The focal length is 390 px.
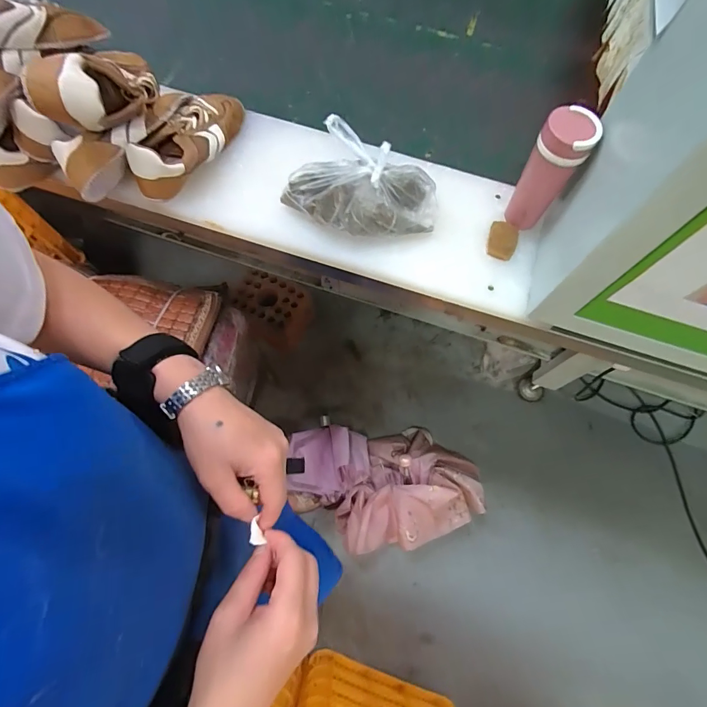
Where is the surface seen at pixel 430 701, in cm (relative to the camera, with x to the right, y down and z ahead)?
(20.0, 89.0, 97.4)

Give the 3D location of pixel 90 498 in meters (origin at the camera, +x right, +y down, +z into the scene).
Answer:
(-0.126, 0.070, 0.193)

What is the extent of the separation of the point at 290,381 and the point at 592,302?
96.1cm

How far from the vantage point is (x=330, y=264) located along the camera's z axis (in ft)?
2.033

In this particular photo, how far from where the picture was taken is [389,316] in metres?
1.414

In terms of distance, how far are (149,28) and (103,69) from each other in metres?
0.720

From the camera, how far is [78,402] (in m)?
0.213

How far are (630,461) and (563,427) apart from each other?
0.244m

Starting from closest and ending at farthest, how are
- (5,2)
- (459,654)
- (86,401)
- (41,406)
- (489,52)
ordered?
(41,406), (86,401), (5,2), (489,52), (459,654)

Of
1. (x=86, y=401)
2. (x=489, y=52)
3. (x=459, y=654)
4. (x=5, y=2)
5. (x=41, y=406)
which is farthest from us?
(x=459, y=654)

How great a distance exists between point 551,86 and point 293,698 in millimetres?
1449

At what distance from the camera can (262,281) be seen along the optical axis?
126.9 centimetres

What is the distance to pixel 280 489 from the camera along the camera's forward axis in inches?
11.89

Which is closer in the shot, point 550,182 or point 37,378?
point 37,378

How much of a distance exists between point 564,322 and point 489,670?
1020 mm

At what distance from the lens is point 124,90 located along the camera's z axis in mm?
568

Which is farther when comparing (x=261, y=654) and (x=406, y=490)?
(x=406, y=490)

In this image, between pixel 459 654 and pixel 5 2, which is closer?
pixel 5 2

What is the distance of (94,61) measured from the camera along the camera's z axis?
52.8 cm

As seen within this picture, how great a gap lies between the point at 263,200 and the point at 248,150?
11.6cm

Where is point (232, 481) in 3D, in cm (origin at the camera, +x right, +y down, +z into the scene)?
(-8.9, 9.5, 29.1)

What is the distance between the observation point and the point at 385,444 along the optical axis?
1183 millimetres

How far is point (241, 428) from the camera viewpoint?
29.8 centimetres
